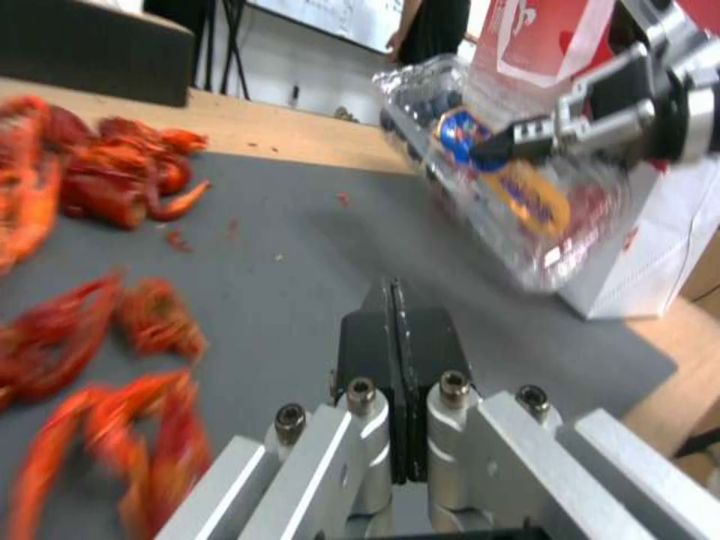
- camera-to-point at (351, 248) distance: 334 mm
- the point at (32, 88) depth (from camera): 399 mm
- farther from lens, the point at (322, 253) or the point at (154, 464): the point at (322, 253)
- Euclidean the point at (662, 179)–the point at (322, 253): 321 mm
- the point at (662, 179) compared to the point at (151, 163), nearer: the point at (151, 163)
